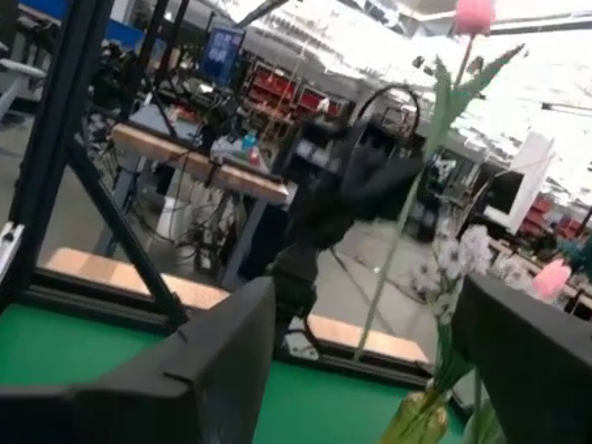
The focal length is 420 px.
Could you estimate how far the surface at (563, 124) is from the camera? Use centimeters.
Approximately 433.8 cm.
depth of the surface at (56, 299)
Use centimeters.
Approximately 58.4 cm.
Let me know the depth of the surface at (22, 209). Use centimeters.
Approximately 53.8 cm.
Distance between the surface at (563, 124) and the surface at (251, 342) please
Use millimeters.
Approximately 5252 mm.
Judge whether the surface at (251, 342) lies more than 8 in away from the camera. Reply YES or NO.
NO.
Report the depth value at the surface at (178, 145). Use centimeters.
Approximately 195.4 cm.
